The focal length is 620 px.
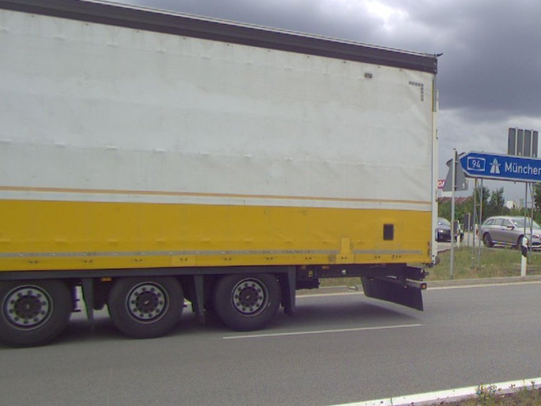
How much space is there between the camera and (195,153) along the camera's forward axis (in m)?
8.48

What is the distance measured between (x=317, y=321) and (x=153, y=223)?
8.57 ft

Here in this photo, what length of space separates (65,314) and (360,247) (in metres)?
3.92

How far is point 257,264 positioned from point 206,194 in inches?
45.0

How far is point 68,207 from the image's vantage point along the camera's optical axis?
807cm

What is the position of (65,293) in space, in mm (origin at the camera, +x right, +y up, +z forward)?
(-2370, -1052, 8050)

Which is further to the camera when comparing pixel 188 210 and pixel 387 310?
pixel 387 310

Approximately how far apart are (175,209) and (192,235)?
0.38 meters

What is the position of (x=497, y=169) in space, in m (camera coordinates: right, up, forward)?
(7.05, 1.04, 18.40)

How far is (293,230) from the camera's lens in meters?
8.84

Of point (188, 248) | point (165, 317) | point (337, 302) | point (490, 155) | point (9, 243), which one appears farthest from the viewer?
point (490, 155)

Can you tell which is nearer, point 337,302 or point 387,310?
point 387,310

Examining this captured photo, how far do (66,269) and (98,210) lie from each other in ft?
2.47

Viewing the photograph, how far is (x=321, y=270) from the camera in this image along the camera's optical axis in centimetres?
940

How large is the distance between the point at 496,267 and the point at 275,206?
9.77 m

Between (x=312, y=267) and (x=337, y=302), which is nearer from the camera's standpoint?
(x=312, y=267)

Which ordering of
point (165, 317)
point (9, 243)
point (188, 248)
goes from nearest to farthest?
point (9, 243) < point (188, 248) < point (165, 317)

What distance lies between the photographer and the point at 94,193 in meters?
8.17

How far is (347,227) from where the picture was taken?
9071mm

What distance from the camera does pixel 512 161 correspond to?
18.5 m

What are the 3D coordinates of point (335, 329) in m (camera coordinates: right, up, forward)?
(0.88, -1.65, 8.34)

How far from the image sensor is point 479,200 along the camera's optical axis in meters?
63.8

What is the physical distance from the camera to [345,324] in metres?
8.68
